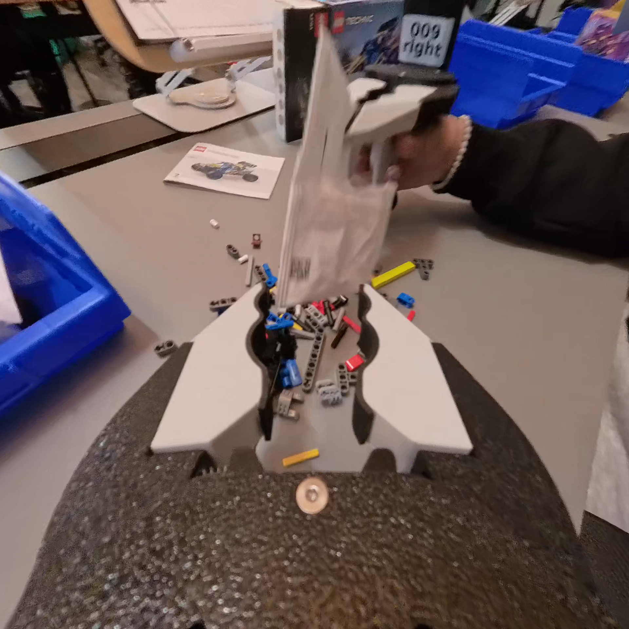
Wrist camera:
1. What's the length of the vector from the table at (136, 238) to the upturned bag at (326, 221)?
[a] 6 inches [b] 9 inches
b
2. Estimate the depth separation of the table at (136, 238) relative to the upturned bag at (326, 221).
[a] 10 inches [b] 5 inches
b
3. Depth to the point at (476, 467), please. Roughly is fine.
2 inches.
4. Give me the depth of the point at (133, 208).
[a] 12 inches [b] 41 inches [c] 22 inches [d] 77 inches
a
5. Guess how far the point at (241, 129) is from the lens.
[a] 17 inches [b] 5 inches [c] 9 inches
a
